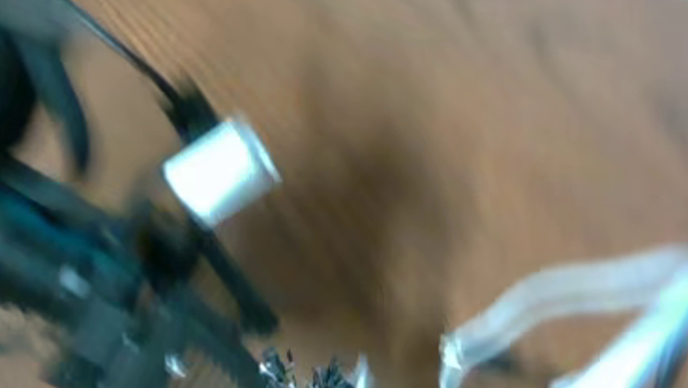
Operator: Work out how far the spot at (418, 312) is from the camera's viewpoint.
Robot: 381mm
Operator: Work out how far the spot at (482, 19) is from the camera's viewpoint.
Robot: 493mm
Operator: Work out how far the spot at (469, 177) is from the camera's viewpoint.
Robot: 423mm
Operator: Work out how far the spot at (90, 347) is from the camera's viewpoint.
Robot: 226mm
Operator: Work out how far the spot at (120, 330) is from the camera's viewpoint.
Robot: 224mm
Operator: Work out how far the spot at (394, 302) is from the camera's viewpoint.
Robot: 386mm
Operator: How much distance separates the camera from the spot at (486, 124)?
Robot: 443mm
